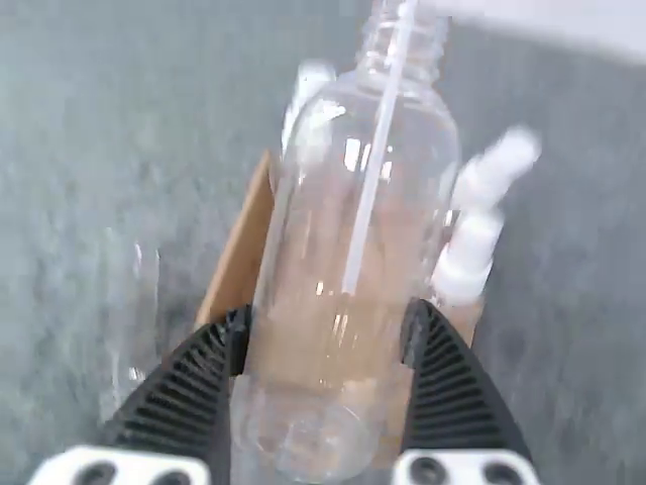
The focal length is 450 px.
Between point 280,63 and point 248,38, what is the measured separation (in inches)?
1.68

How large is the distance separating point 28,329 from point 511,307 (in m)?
0.337

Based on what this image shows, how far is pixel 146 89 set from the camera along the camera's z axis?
0.407 m

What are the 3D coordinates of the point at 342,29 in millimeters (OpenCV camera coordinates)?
(10, -202, 432)

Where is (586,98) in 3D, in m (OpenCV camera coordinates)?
(0.224, -0.127, 0.402)

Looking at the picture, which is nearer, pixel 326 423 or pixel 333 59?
pixel 326 423

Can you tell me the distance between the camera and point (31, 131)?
38.9 cm

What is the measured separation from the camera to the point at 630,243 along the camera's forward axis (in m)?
0.337

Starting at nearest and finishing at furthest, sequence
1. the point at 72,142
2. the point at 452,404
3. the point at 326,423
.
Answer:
the point at 452,404 → the point at 326,423 → the point at 72,142

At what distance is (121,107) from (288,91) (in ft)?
0.476

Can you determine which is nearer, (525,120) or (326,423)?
(326,423)

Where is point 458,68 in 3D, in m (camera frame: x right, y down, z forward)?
(0.116, -0.159, 0.416)

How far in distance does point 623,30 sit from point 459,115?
0.496 ft

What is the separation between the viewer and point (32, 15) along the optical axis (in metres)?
0.454

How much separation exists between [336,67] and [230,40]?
0.347 feet

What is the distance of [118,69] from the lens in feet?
1.370

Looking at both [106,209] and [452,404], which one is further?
[106,209]

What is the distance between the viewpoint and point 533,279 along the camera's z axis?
1.071ft

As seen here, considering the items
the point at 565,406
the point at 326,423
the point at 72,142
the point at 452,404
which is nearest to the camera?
the point at 452,404

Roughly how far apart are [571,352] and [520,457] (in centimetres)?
26.1

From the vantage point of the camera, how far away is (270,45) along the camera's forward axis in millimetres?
428

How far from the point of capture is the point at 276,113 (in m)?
0.394

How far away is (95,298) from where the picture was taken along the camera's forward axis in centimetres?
32.7
